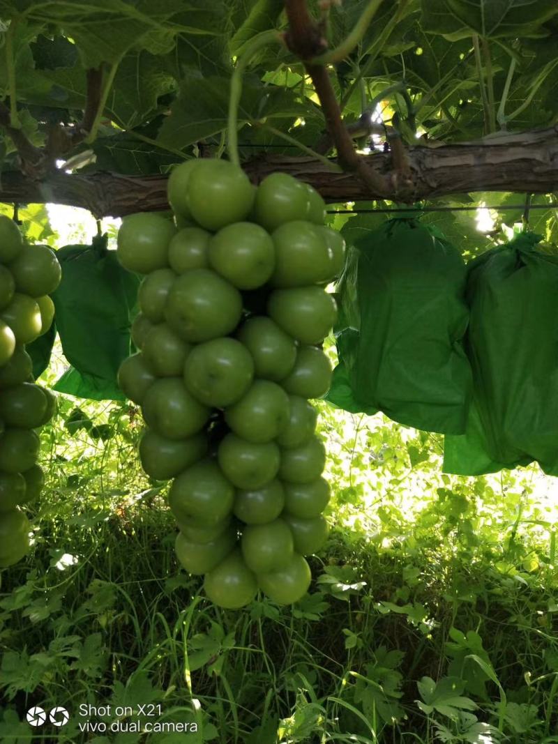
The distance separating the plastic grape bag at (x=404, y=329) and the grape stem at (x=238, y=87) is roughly 32.5 centimeters.
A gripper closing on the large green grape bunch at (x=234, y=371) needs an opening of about 10.4 centimeters.
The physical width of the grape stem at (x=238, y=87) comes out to 0.6 centimeters.
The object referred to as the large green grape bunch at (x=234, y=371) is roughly 22.0 centimeters long.
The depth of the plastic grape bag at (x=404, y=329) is 80.8 centimeters.
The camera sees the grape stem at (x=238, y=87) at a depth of 53.0 centimeters.
